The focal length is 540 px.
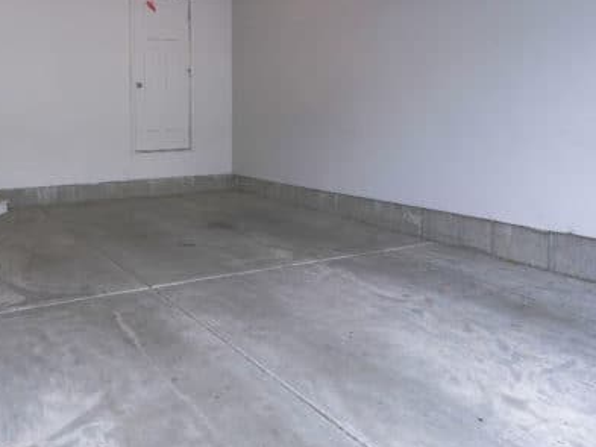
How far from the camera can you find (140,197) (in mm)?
6761

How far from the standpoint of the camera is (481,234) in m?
5.07

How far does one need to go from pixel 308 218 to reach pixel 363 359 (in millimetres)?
3152

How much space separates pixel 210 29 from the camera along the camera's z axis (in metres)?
7.04

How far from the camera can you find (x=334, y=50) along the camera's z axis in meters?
5.93

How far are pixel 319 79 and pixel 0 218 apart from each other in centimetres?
380

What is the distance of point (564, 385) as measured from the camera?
9.64 ft

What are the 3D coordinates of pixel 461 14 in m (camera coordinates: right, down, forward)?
(1.30, -1.81, 4.82)

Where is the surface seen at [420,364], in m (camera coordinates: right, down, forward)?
(0.51, 0.62, 2.98)

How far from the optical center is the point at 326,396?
2580 millimetres

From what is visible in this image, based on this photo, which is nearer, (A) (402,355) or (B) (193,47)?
(A) (402,355)

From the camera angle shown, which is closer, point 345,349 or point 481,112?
point 345,349

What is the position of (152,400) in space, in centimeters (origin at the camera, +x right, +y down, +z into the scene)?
(-64, 72, 235)

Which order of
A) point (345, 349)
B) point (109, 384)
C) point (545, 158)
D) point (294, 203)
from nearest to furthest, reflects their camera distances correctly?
1. point (109, 384)
2. point (345, 349)
3. point (545, 158)
4. point (294, 203)

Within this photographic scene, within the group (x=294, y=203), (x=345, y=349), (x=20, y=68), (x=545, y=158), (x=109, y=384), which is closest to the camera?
(x=109, y=384)

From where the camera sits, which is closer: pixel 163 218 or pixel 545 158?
pixel 545 158

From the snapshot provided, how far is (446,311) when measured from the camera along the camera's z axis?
372 cm

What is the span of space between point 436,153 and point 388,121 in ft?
1.88

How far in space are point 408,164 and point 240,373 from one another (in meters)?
3.33

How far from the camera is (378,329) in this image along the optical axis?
132 inches

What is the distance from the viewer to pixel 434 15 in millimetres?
5008

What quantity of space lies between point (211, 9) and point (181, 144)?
191 cm

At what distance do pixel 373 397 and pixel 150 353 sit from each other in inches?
40.3
